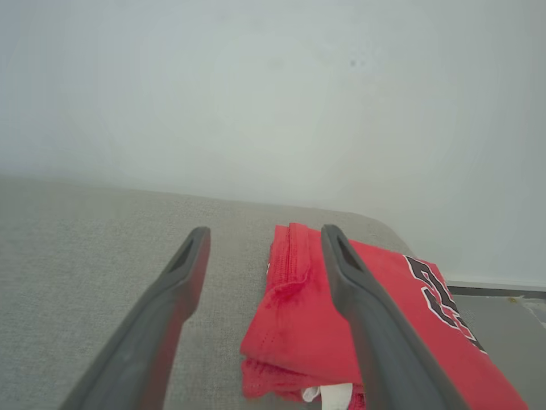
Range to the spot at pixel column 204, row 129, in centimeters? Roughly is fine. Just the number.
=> 51
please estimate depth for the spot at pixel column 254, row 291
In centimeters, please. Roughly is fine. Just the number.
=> 28
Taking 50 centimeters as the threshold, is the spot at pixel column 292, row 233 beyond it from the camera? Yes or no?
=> No
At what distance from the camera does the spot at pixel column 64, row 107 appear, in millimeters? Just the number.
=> 482
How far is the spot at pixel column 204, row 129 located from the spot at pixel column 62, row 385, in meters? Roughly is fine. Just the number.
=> 0.42
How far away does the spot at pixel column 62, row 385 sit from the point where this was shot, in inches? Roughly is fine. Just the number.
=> 7
